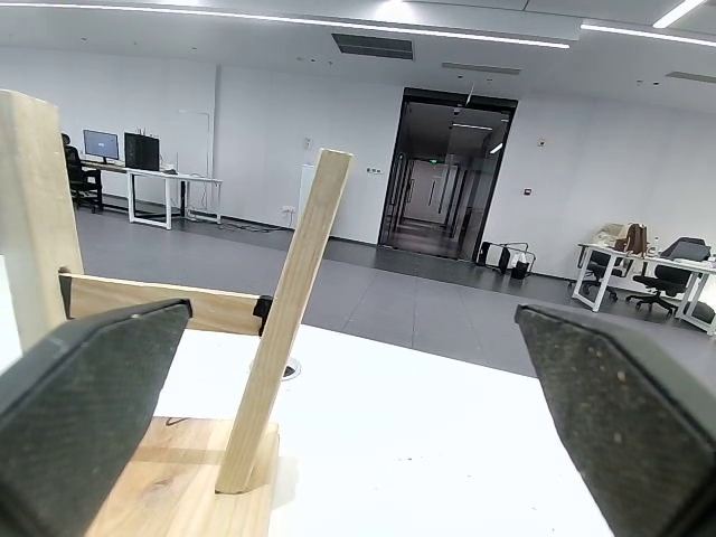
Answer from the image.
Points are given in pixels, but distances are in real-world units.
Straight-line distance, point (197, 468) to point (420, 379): 27 cm.
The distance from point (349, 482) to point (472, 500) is 9 cm.
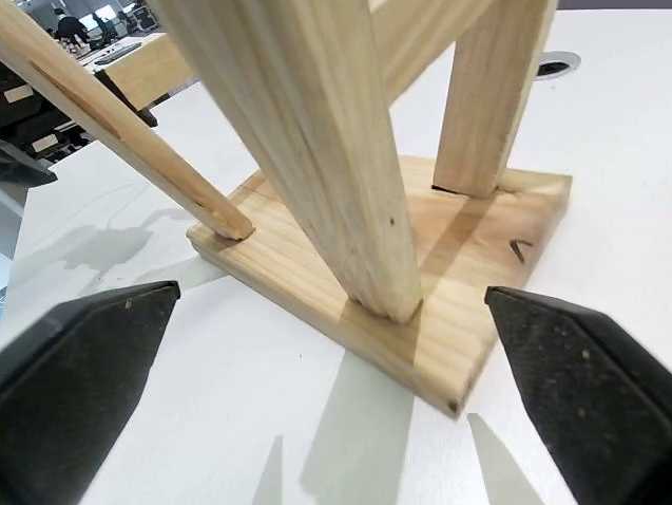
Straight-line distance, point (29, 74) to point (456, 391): 22 cm.
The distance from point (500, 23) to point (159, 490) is 25 cm.
